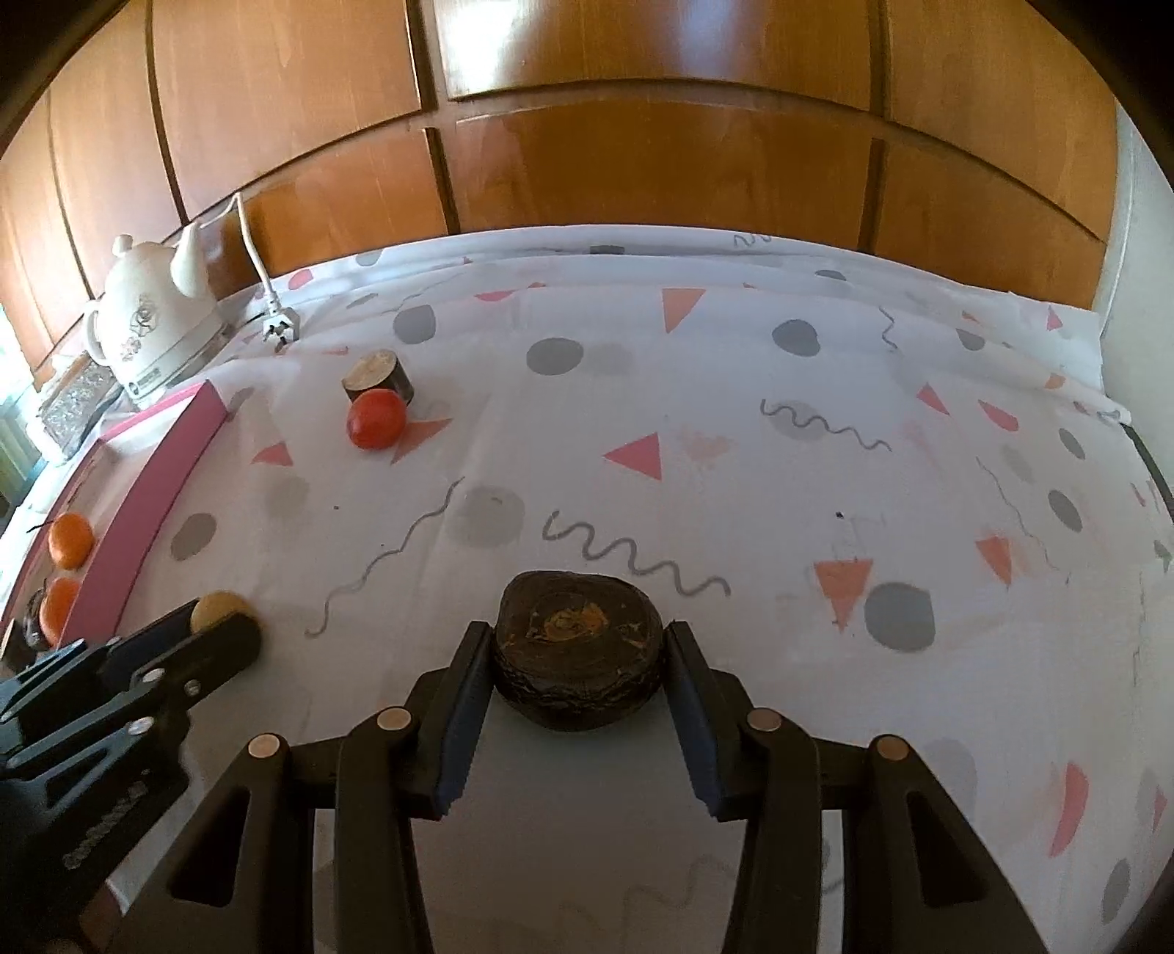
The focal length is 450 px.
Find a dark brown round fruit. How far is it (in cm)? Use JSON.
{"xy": [577, 643], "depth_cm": 10.3}
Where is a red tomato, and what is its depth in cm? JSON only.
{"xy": [376, 419], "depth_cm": 18.8}
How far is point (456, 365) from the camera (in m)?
0.238
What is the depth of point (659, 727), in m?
0.110
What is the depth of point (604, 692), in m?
0.096
